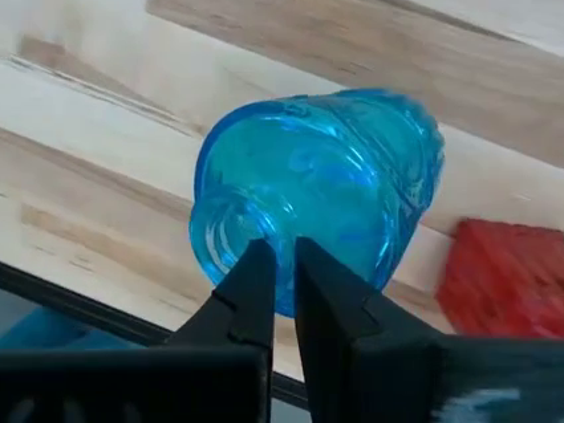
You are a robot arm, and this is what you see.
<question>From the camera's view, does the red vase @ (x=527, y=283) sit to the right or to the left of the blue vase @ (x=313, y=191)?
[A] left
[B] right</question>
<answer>B</answer>
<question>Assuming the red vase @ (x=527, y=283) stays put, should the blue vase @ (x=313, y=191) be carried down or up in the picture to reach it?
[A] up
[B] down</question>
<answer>B</answer>
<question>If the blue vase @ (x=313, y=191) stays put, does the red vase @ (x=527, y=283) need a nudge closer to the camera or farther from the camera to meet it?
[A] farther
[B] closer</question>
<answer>B</answer>
